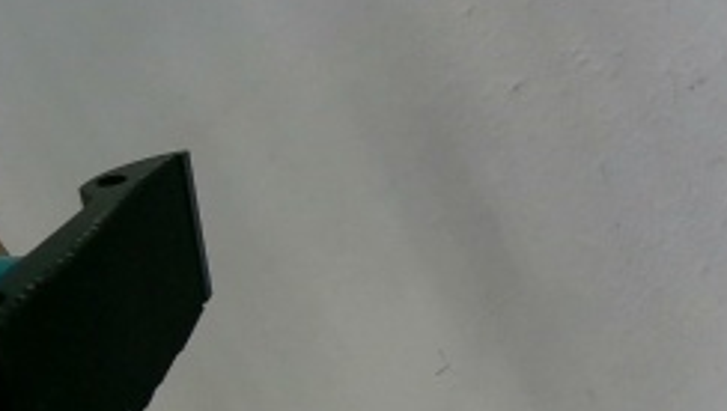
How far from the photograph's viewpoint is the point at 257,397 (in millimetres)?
225

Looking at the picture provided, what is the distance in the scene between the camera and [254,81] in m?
0.208

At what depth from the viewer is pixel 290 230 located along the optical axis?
0.215 m

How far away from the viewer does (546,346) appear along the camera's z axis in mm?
216

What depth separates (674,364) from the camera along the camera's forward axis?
0.215 m

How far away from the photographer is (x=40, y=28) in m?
0.209

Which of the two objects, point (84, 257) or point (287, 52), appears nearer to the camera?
point (84, 257)

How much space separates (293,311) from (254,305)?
0.013 metres

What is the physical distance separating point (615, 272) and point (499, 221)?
0.143 feet

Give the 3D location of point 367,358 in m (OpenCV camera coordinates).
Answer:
(0.002, 0.051, 0.220)

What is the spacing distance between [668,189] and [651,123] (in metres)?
0.023

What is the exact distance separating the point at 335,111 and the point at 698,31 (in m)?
0.121

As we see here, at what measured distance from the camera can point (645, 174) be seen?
0.674 feet

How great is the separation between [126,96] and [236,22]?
4.2cm

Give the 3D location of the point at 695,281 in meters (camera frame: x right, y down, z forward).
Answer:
(0.114, 0.026, 0.210)

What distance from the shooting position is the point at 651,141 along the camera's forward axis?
8.02 inches

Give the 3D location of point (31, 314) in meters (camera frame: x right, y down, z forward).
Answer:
(-0.031, 0.010, 0.067)

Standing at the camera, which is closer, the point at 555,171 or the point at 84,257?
the point at 84,257

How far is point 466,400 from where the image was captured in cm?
22.1

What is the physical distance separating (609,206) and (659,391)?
0.068 m
